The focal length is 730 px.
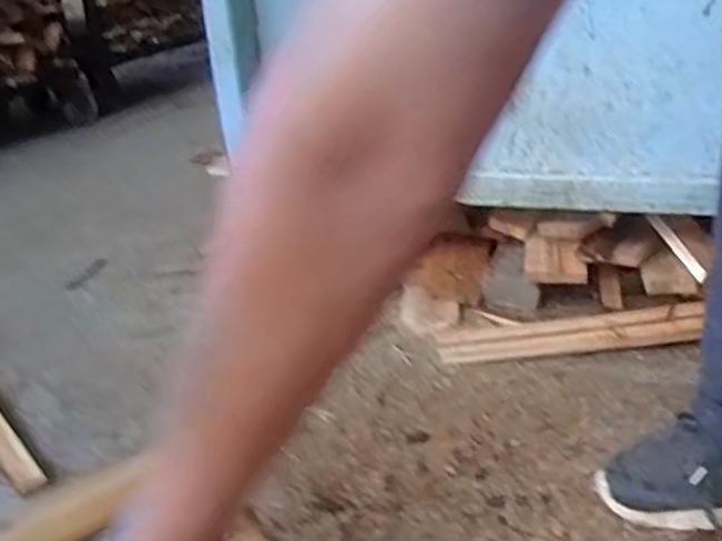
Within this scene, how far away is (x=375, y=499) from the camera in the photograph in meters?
0.643

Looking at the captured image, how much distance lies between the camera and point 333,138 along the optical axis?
0.236m

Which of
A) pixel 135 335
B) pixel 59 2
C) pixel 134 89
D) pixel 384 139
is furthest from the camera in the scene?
pixel 134 89

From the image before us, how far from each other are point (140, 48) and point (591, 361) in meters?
2.315

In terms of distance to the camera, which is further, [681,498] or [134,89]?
[134,89]

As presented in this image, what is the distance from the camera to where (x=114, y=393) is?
845 mm

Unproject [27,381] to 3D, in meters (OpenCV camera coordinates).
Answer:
(-0.403, 0.135, 0.867)

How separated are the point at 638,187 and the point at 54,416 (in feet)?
2.280

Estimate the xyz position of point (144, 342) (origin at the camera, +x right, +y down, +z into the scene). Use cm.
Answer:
(-28.5, 9.4, 95.0)

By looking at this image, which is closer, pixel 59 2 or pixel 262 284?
pixel 262 284

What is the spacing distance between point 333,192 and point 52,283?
1024 mm

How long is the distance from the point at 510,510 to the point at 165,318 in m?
0.566

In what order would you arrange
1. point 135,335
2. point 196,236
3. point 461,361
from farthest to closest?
point 196,236 → point 135,335 → point 461,361

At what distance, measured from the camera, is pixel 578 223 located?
2.914ft

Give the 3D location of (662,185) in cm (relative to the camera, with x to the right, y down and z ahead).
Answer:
(32.5, -9.1, 79.3)

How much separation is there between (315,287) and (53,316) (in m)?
0.888

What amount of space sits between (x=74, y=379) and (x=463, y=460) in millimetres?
487

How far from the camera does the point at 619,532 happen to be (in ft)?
1.947

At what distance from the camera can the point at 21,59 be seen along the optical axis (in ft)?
6.807

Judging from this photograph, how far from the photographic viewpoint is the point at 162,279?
1.109 m

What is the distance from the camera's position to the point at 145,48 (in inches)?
105.54

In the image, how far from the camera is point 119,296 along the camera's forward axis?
1.103 metres

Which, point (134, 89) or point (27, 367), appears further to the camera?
point (134, 89)
